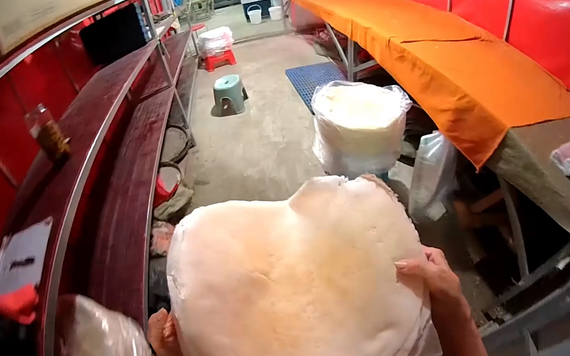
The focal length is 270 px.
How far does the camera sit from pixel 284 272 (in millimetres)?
408

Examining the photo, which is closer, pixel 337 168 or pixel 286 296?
pixel 286 296

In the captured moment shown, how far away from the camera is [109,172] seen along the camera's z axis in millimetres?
1212

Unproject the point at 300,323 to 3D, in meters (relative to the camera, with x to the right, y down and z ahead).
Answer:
(0.020, 0.202, 0.334)

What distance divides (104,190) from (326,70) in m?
2.538

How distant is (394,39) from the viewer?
1403mm

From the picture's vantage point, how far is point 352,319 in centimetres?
31.6

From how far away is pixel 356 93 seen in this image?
50.85 inches

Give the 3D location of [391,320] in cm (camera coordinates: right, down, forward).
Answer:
(13.4, 17.8, 28.5)

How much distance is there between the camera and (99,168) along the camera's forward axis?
1.275 meters

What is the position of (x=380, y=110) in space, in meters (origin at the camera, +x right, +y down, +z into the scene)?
(0.447, -0.325, 1.192)

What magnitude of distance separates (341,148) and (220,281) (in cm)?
105.8

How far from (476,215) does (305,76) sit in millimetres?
2189

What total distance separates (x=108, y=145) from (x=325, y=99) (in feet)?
4.399

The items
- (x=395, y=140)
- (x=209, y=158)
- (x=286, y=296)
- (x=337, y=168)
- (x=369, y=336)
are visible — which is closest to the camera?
(x=369, y=336)

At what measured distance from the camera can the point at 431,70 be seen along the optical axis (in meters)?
1.134

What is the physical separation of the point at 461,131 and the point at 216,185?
5.120 ft

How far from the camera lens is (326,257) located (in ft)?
1.355

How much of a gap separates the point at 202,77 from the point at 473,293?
3.376 meters

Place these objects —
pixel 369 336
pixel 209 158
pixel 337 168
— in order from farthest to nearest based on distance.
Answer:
pixel 209 158
pixel 337 168
pixel 369 336

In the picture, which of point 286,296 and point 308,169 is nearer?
point 286,296

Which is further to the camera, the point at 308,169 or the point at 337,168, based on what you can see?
the point at 308,169

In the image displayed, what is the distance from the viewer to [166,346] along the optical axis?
252mm
